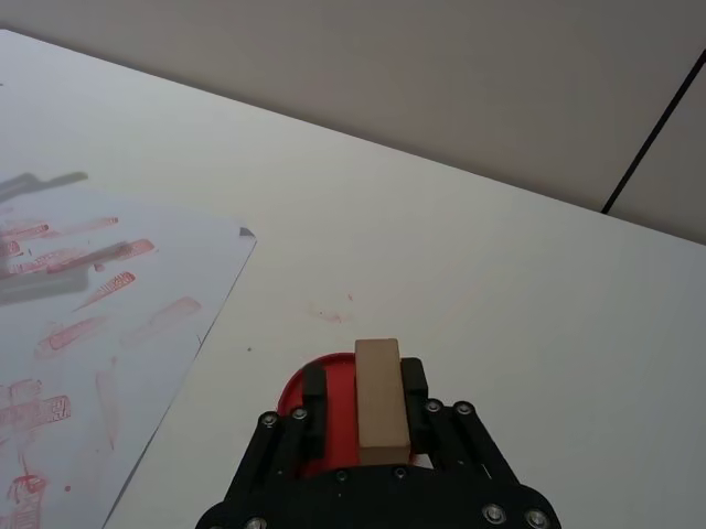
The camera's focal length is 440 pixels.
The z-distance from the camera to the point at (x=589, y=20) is 0.288 m.
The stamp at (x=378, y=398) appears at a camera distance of 0.153 m.
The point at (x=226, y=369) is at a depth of 0.219 m.
